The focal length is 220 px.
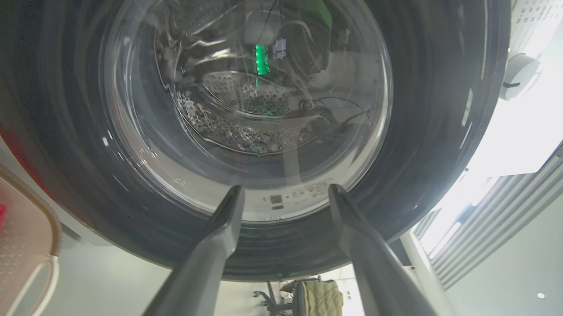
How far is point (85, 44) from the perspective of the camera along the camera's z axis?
16.5cm

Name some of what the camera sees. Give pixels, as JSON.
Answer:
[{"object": "perforated steel drum", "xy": [237, 114]}]

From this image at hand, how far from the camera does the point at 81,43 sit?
0.535 ft
